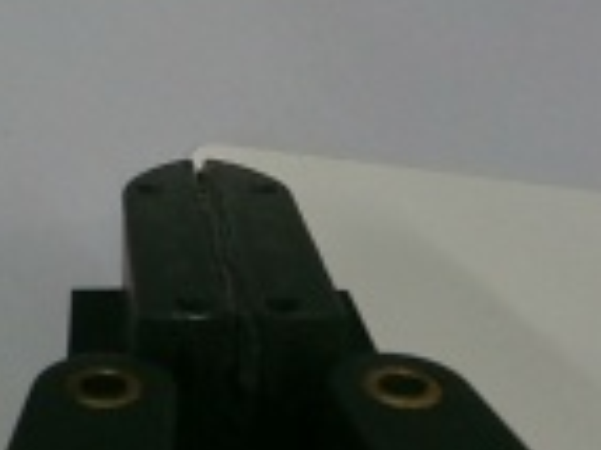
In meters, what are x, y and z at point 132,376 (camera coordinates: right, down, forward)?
(-0.013, 0.012, 0.072)

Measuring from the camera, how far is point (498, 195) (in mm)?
137

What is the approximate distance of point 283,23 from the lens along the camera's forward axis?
0.597 ft

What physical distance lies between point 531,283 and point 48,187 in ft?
0.272

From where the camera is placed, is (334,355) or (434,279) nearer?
(334,355)

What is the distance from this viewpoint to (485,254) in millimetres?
132

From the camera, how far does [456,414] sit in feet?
0.235

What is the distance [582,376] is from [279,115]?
0.238 feet

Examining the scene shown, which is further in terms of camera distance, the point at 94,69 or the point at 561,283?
the point at 94,69

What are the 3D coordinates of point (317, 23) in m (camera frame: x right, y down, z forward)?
(0.003, -0.040, 0.182)

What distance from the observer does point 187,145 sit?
0.167 m

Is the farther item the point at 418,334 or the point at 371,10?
the point at 371,10

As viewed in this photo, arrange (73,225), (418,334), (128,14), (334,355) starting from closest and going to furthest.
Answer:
(334,355), (418,334), (73,225), (128,14)

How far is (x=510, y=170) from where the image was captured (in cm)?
16.8

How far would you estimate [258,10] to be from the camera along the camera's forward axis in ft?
0.602

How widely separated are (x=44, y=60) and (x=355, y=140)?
0.206 ft

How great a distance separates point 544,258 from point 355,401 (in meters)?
0.067

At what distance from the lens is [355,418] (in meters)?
0.070

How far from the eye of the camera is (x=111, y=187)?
16.2 cm

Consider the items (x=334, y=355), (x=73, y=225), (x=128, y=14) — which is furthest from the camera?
(x=128, y=14)

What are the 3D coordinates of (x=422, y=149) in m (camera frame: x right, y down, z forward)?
(0.021, -0.014, 0.169)

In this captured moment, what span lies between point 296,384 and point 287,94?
102 millimetres

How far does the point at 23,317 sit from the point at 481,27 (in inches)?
4.03
